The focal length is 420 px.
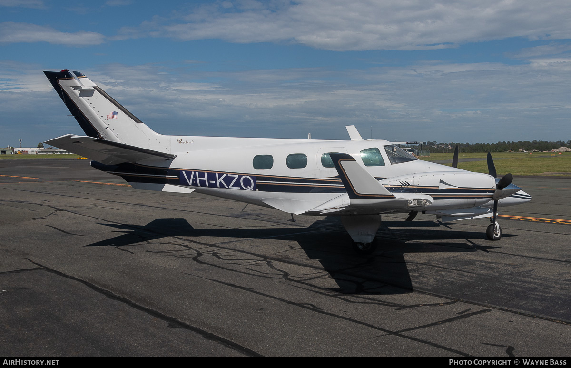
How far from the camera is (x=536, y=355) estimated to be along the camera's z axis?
17.5 feet

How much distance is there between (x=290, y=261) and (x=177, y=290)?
10.1 feet

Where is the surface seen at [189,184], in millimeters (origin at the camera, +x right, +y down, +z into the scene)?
(-2878, 0, 12555)

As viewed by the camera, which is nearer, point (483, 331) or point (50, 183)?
point (483, 331)

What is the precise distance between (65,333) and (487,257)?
30.7ft

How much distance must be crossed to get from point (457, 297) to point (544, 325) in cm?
151

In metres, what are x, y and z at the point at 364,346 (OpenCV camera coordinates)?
(1.05, 2.16, 5.59)

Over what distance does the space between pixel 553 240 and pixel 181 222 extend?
12.2m

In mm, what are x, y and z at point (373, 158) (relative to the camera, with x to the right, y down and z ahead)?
(2462, -717, 11727)

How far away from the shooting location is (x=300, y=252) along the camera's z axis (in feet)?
36.7

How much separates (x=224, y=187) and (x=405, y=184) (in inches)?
202

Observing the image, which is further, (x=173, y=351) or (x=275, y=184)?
(x=275, y=184)

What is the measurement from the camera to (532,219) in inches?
639

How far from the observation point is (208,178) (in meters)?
12.5

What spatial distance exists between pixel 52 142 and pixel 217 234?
5473 mm

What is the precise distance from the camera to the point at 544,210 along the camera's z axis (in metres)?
18.5

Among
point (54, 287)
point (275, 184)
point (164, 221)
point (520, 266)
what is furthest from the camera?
point (164, 221)

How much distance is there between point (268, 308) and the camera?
704 cm

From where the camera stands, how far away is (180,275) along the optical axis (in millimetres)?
8938

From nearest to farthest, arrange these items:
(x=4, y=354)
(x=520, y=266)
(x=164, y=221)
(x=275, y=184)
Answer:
(x=4, y=354), (x=520, y=266), (x=275, y=184), (x=164, y=221)

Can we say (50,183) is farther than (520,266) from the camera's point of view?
Yes

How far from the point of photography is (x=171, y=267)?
377 inches

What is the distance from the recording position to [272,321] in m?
6.47
